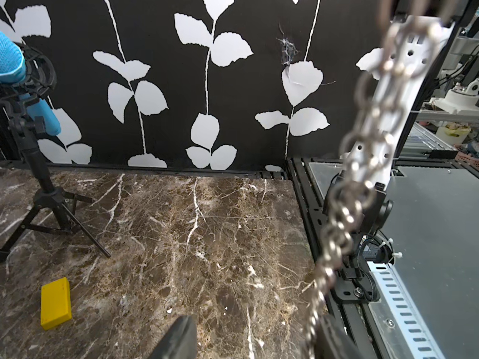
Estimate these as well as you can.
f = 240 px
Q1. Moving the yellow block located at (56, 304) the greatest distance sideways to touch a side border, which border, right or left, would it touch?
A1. Right

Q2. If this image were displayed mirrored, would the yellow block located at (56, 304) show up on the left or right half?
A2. Right

